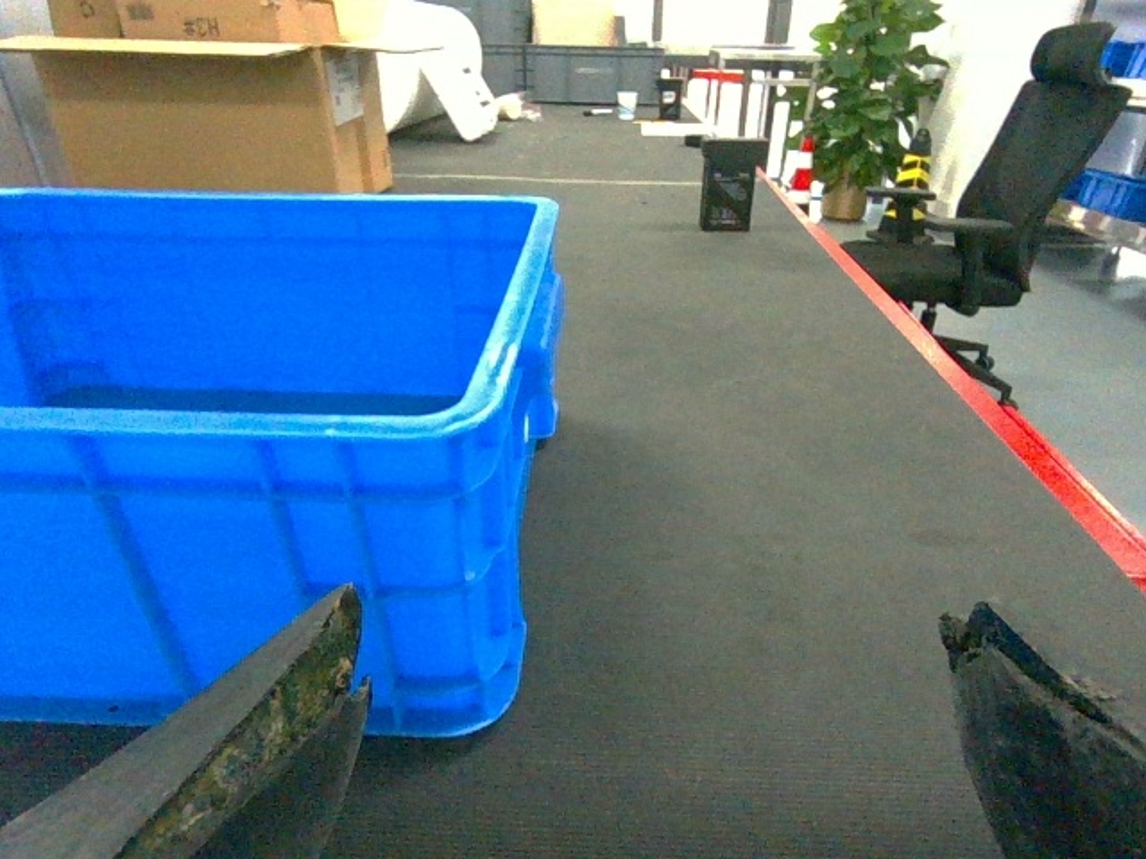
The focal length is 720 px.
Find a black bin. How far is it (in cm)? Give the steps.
Pixel: (727, 185)
Edge pixels: (734, 138), (734, 229)
Size in the image = 229 − 138 = 91 px
True size ≈ 13.3 cm
Depth = focal length × true size ÷ size in the image = 720 × 13.3 ÷ 91 = 105.2 cm
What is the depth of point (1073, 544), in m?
0.45
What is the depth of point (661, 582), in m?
0.42
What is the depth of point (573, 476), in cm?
51.7
